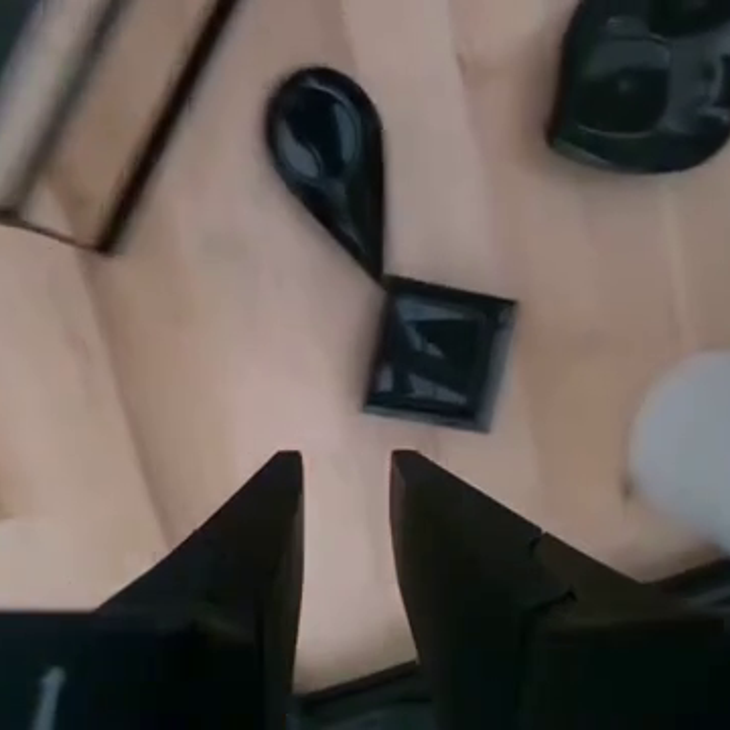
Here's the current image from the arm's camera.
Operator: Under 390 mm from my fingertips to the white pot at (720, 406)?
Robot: yep
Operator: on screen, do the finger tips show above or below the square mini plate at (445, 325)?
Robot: below
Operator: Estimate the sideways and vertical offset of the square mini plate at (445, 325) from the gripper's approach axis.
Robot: 59 mm right and 26 mm down
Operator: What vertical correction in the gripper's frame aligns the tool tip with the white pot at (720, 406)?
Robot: 53 mm down
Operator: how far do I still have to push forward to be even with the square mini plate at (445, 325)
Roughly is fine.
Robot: 190 mm
